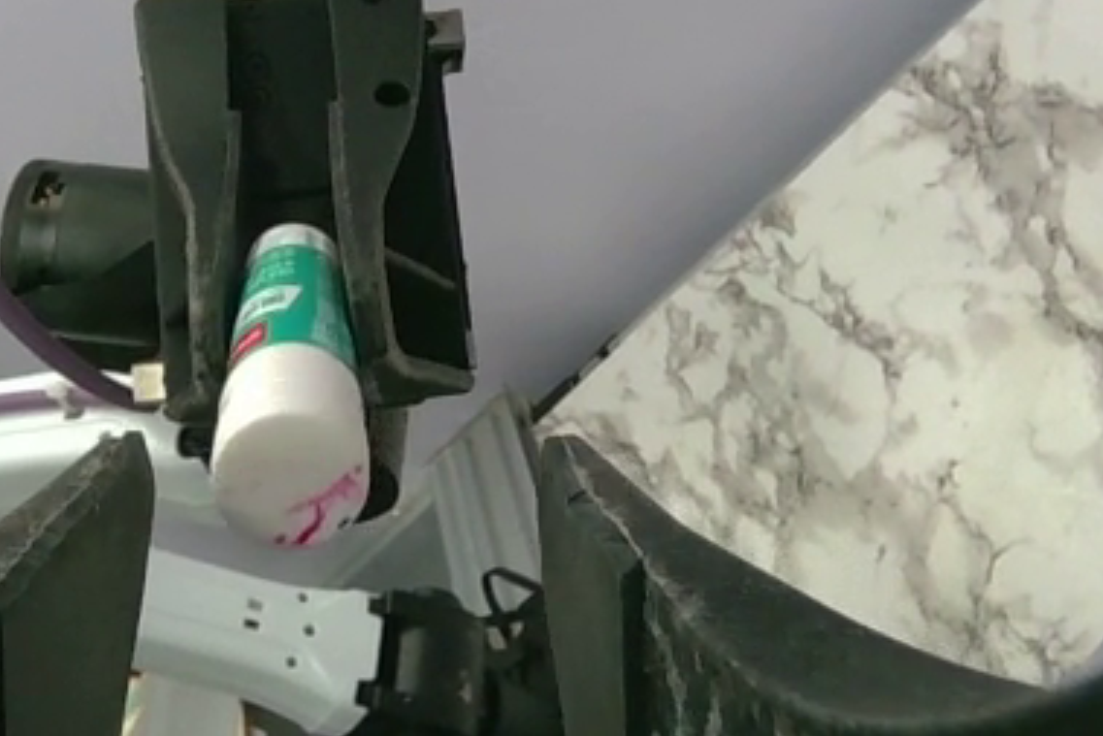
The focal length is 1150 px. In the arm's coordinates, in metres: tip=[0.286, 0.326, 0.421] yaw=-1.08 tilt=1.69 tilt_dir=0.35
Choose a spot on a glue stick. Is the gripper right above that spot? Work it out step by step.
Glue stick: pixel (292, 461)
Spot straight below the gripper: (342, 457)
Gap right in the picture ~ -0.002 m
Gap up in the picture ~ -0.004 m
Picture right, in the arm's axes = (cos(yaw), sin(yaw)) = (cos(-1.08), sin(-1.08)) = (0.471, -0.882)
Picture up, in the arm's axes = (-sin(yaw), cos(yaw)) = (0.882, 0.471)
Move = gap right * picture right + gap up * picture up = -0.002 * (0.471, -0.882) + (-0.004) * (0.882, 0.471) = (-0.004, 0.000) m
New position = tip + move = (0.286, 0.326) + (-0.004, 0.000) = (0.282, 0.326) m
Distance to move = sqrt((-0.004)**2 + 0.000**2) = 0.004 m
Lined up (within 0.02 m)? 0.004 < 0.02, so yes
